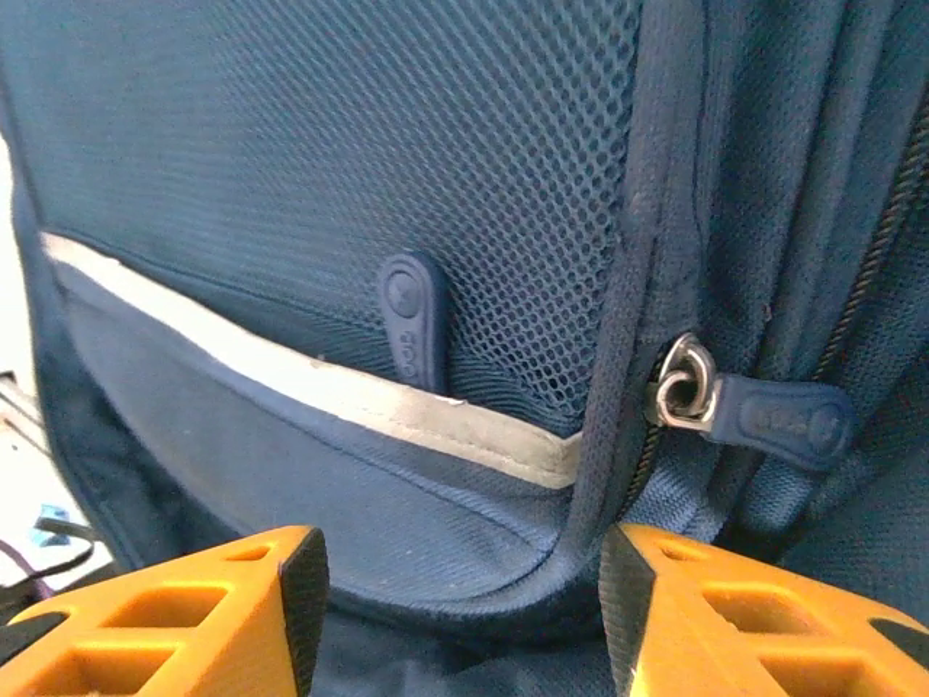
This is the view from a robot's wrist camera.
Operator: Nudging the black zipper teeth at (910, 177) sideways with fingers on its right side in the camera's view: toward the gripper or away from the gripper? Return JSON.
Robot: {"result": "toward the gripper"}
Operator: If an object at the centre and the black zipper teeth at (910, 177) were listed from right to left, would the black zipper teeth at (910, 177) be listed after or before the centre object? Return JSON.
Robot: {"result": "before"}
